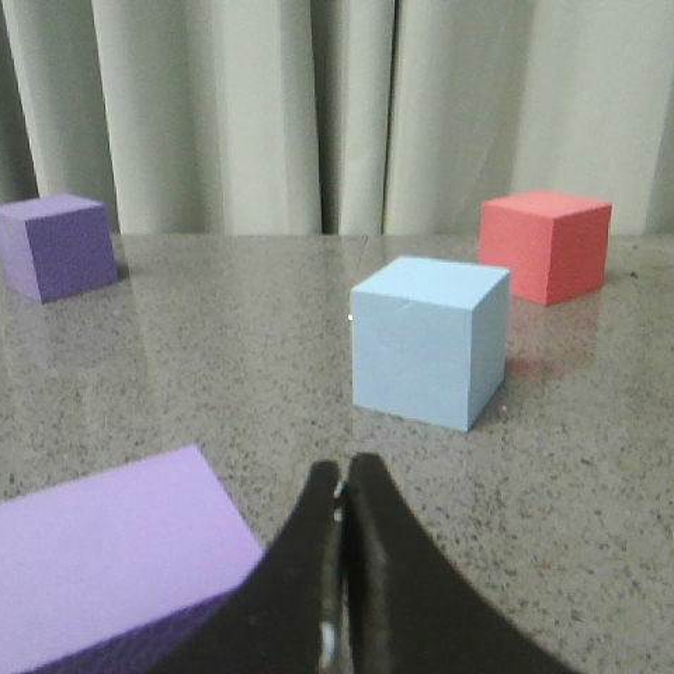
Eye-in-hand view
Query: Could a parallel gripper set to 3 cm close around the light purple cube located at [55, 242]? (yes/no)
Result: no
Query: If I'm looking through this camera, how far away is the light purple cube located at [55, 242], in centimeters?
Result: 48.7
